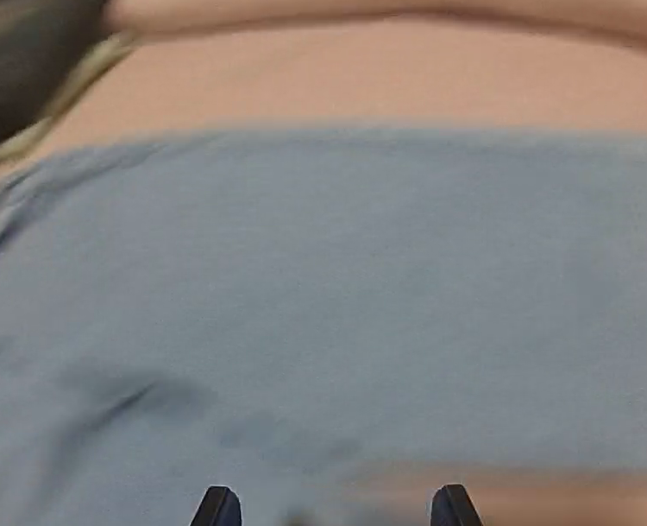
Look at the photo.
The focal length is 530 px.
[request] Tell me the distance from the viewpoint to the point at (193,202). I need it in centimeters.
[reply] The depth is 22.0 centimeters.
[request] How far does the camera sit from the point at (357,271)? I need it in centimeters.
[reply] I'd estimate 17.1 centimeters.
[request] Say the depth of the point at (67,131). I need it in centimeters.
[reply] The point at (67,131) sits about 32.2 centimeters away.
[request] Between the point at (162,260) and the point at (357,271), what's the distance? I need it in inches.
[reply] 3.1 inches or so.
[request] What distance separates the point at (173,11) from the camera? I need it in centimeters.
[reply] Roughly 43.5 centimeters.
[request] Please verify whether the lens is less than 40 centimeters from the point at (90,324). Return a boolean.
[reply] True
